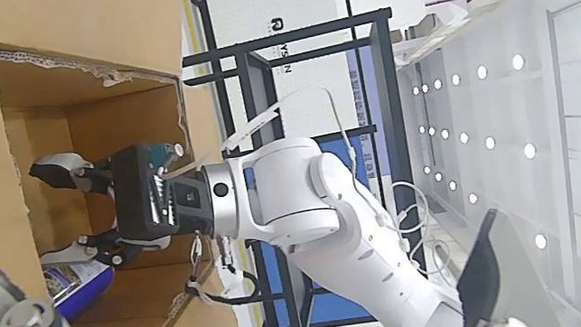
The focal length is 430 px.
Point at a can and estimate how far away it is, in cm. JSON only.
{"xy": [79, 288], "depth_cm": 40.7}
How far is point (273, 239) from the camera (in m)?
0.42
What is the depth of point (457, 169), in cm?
626.0
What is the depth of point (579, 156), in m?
4.56
